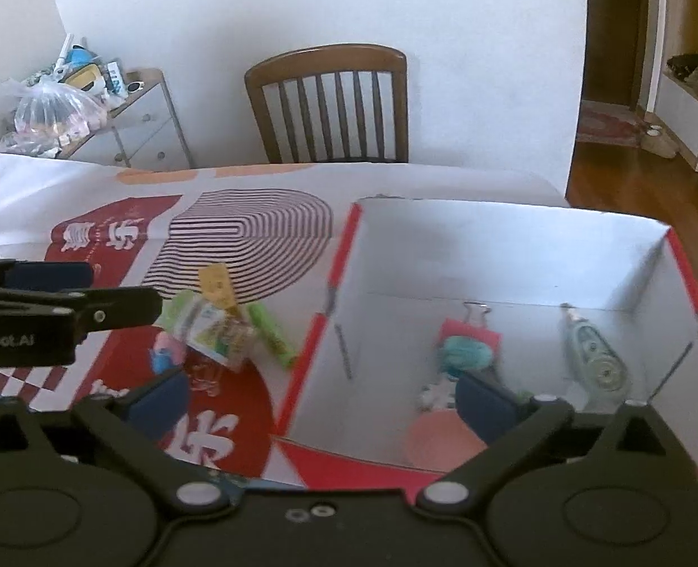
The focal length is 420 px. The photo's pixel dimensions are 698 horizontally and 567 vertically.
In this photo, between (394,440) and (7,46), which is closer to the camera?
(394,440)

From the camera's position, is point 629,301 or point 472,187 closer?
point 629,301

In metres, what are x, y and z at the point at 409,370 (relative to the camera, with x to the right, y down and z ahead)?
(0.050, 0.072, 0.340)

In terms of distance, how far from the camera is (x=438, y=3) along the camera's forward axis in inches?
35.57

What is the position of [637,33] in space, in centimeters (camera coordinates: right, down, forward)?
(193.5, -161.7, 189.1)

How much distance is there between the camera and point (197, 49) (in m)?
1.068

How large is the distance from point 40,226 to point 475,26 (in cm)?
112.6

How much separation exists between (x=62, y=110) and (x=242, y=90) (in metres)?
0.558

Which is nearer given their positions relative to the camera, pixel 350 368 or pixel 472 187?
pixel 350 368

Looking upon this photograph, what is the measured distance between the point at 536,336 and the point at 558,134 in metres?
1.037

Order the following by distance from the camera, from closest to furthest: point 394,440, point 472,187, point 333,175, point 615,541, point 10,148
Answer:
point 615,541 < point 394,440 < point 472,187 < point 333,175 < point 10,148

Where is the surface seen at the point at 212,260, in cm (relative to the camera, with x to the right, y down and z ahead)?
(-15.8, -2.6, 46.6)

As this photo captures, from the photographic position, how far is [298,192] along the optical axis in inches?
21.45

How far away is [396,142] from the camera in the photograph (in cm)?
118.3

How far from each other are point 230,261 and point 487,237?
280mm

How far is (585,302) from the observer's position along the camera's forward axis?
351 millimetres

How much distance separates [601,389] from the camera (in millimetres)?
286

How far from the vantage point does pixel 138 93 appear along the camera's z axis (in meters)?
1.029

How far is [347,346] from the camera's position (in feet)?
1.056

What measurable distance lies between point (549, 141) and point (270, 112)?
854 millimetres

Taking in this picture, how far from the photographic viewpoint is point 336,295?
0.909 feet

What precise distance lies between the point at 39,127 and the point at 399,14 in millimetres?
972

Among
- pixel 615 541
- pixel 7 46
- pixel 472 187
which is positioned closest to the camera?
pixel 615 541
